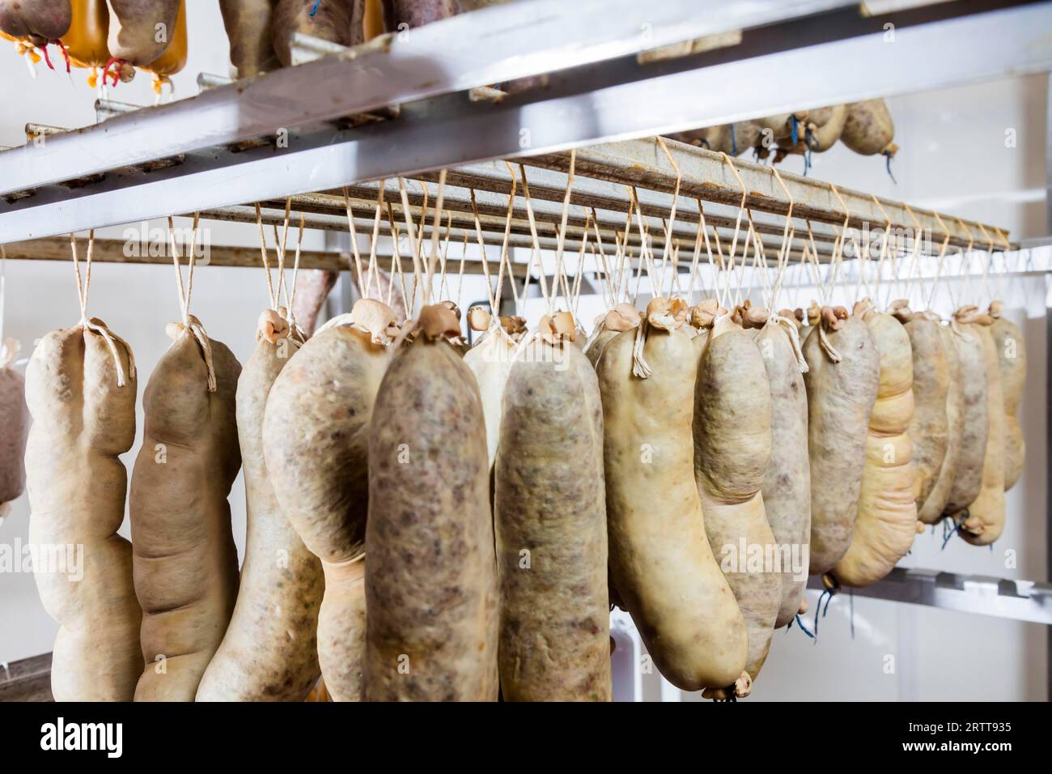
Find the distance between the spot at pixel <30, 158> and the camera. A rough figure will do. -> 80 cm.
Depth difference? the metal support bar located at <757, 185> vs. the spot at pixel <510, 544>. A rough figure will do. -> 22 cm.
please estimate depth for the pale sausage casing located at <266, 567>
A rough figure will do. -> 84 cm.
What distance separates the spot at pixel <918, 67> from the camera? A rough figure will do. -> 55 cm.
